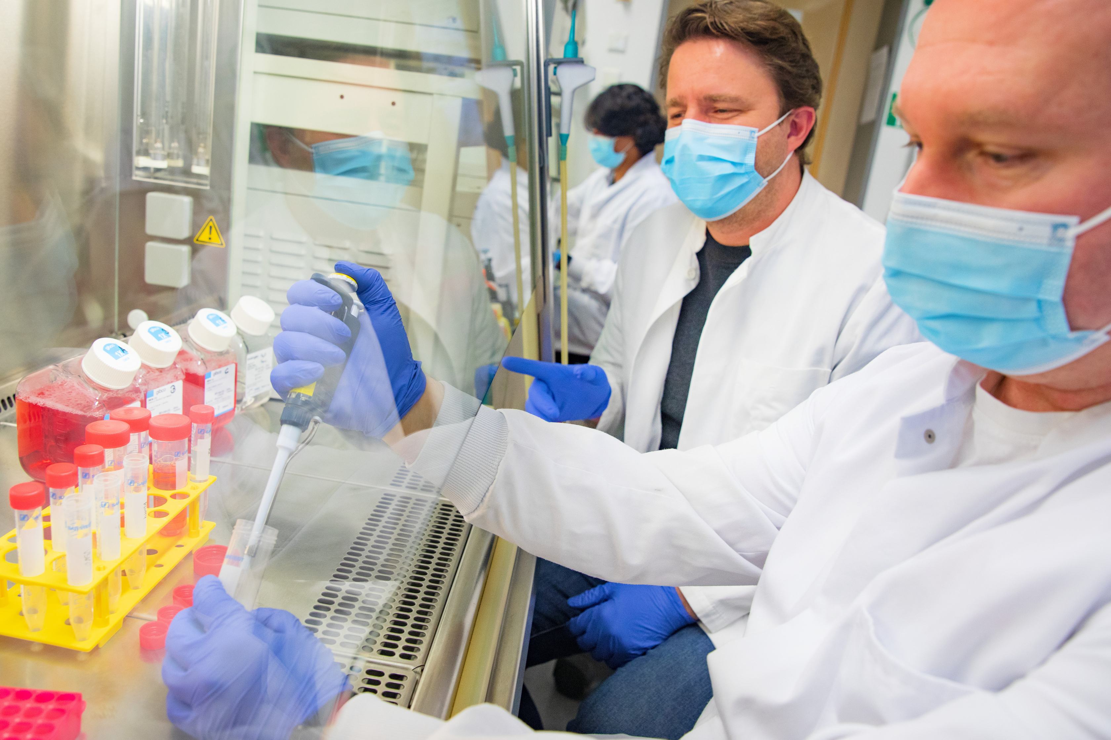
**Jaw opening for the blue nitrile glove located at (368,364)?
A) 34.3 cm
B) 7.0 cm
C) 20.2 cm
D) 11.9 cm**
D

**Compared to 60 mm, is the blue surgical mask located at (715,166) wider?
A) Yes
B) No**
A

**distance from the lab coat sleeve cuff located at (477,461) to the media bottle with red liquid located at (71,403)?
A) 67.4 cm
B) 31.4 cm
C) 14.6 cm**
B

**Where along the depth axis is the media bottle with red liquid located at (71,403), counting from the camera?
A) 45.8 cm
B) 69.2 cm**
B

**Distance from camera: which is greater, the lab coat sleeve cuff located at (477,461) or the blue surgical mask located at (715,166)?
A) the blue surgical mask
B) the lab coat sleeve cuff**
A

